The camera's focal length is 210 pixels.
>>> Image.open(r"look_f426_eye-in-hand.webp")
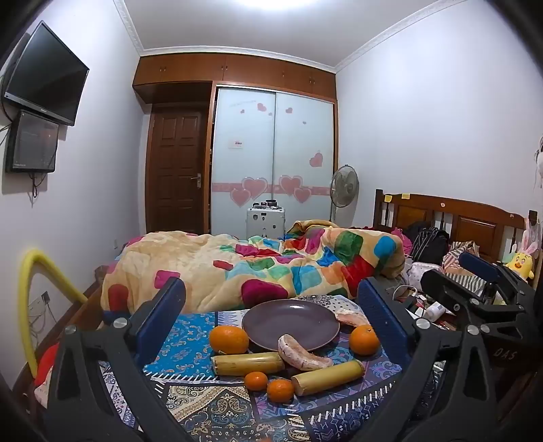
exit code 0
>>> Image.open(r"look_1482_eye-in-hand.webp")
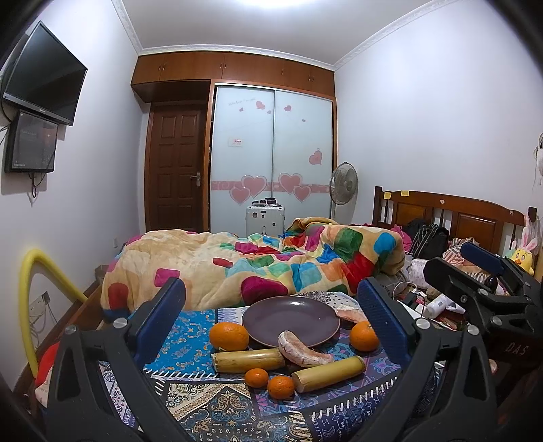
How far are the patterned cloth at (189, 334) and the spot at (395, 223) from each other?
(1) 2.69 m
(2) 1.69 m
(2) 1.69 m
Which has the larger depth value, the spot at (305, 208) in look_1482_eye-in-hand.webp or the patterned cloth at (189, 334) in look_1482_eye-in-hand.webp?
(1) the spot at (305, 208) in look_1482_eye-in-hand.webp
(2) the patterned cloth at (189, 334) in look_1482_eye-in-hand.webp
(1) the spot at (305, 208) in look_1482_eye-in-hand.webp
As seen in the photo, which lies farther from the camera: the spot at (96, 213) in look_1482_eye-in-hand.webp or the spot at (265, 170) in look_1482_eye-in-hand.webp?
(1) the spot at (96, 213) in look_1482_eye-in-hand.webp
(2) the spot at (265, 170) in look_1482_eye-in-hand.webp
(2) the spot at (265, 170) in look_1482_eye-in-hand.webp
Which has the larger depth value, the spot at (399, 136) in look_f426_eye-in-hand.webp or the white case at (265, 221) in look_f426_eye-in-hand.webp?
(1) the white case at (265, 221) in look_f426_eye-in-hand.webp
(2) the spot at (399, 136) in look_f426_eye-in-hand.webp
(1) the white case at (265, 221) in look_f426_eye-in-hand.webp
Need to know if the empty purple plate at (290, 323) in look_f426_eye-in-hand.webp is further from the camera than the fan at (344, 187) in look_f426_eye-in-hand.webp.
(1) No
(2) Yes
(1) No
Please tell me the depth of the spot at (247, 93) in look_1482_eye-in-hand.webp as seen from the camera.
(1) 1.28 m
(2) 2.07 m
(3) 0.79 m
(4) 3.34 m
(2) 2.07 m
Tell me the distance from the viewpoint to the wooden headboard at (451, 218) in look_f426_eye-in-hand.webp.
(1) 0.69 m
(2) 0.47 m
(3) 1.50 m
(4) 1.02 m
(4) 1.02 m
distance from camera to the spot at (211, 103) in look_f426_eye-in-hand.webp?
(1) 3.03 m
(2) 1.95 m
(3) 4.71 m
(2) 1.95 m
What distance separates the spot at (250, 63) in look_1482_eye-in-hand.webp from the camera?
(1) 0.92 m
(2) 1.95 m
(2) 1.95 m
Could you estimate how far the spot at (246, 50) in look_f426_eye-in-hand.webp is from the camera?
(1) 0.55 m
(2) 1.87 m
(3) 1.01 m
(2) 1.87 m
